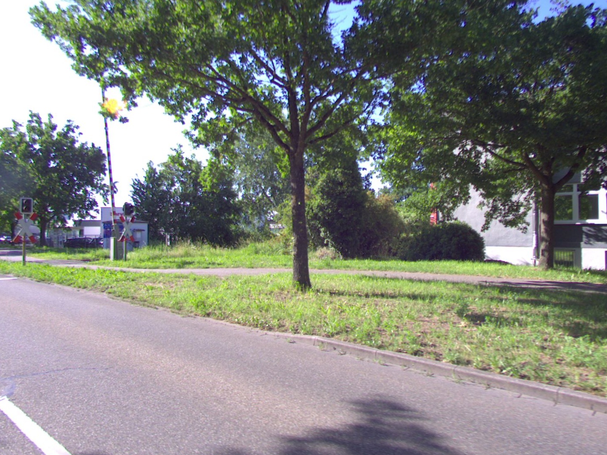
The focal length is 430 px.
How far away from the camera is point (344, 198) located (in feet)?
69.9

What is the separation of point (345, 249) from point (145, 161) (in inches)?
1097

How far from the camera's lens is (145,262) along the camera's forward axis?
66.4ft

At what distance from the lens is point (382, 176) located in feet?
51.6

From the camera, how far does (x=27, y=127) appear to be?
45232 millimetres

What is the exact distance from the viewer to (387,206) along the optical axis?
26958 mm

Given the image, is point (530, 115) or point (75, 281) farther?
point (75, 281)

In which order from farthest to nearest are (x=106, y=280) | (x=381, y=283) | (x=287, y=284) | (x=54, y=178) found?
(x=54, y=178) → (x=106, y=280) → (x=381, y=283) → (x=287, y=284)

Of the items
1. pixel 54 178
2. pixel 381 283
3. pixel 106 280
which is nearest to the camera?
pixel 381 283

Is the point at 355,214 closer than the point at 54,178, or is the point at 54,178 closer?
the point at 355,214

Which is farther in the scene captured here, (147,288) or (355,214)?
(355,214)

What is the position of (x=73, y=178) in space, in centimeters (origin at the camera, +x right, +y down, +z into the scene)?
(-2321, -487, 4366)

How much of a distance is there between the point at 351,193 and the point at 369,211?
2070 mm

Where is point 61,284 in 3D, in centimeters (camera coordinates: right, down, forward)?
(-696, 160, 1252)

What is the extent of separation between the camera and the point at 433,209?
64.7ft

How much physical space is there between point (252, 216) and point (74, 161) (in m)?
19.2

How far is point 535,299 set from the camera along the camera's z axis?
28.6ft

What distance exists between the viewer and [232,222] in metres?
46.6

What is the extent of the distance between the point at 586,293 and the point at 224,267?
41.7ft

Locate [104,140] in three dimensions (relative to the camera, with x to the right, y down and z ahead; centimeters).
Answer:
(-955, -408, 2073)

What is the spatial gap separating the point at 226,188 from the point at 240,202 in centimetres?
328

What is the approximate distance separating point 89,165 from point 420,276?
41095 mm

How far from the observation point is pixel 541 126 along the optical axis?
11205 millimetres
